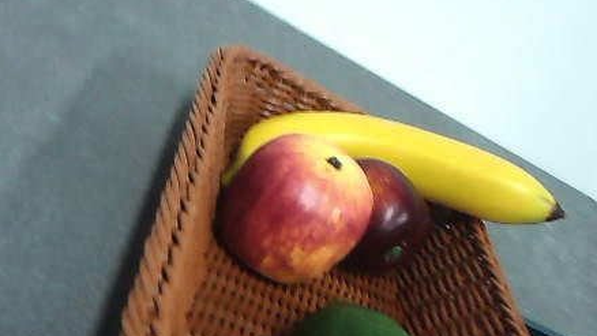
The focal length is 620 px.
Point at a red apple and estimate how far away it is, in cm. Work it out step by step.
Pixel: (397, 230)
Edges: (385, 270), (396, 168)
Size in the image = sqrt((396 - 385)**2 + (270 - 168)**2) = 103 px
True size ~ 6.0 cm
Depth = focal length * true size / size in the image = 620 * 6.0 / 103 = 36.1 cm
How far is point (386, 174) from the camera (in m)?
0.353
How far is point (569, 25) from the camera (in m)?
0.701
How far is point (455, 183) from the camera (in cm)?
37.1
